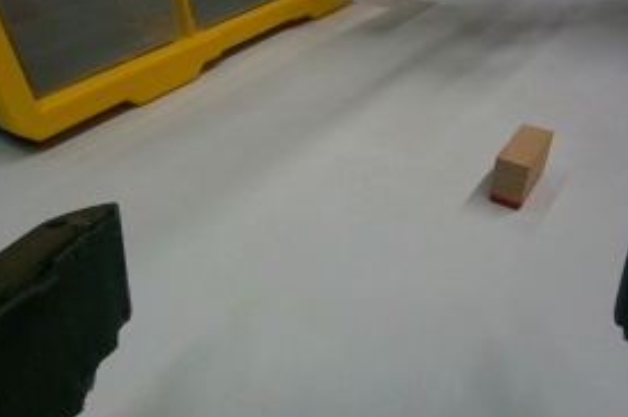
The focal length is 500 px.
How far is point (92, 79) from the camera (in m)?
0.298
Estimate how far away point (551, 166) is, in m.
0.255
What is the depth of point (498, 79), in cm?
33.6
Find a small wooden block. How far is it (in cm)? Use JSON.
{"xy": [519, 166], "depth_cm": 21.4}
